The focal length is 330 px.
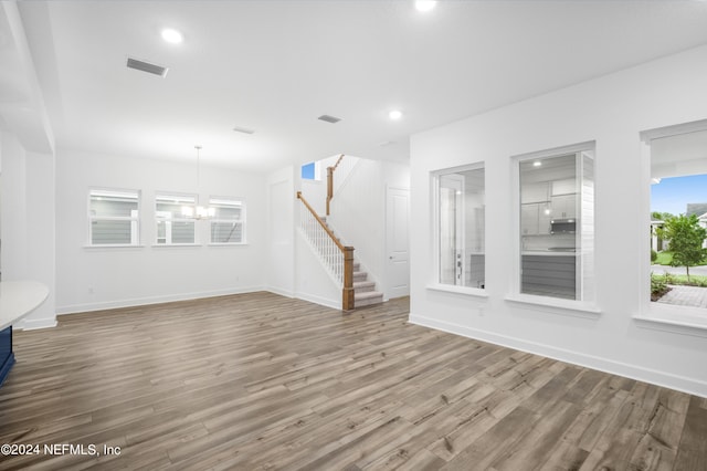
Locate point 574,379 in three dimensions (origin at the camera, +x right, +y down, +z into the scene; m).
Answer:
(2.07, 1.34, 3.06)

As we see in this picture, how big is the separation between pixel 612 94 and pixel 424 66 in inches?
74.6

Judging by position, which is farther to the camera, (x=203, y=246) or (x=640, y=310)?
(x=203, y=246)

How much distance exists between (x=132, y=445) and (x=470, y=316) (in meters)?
3.74

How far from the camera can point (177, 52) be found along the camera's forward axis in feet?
9.50

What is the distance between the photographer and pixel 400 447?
2076 mm

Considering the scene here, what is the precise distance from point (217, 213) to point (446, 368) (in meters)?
6.47

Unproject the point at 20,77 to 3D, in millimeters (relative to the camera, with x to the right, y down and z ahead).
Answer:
(-2711, -1282, 2672)

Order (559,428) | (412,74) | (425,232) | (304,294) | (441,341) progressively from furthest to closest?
(304,294), (425,232), (441,341), (412,74), (559,428)

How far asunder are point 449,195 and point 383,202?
2.15 metres

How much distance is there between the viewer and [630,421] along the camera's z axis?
237 cm

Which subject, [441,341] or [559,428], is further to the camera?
[441,341]

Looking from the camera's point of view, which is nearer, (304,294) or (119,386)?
(119,386)

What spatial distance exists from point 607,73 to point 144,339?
20.2ft

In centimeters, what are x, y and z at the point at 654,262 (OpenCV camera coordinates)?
(294, 26, 321)

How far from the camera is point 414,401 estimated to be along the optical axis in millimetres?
2648

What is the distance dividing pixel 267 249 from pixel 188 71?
554 centimetres

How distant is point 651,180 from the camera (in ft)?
10.3

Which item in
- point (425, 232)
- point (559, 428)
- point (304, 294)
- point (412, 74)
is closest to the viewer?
point (559, 428)

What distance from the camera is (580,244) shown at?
3609 mm

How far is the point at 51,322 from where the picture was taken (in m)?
5.03

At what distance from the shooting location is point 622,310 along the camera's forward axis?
3156 millimetres

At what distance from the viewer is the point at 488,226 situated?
4.20 metres
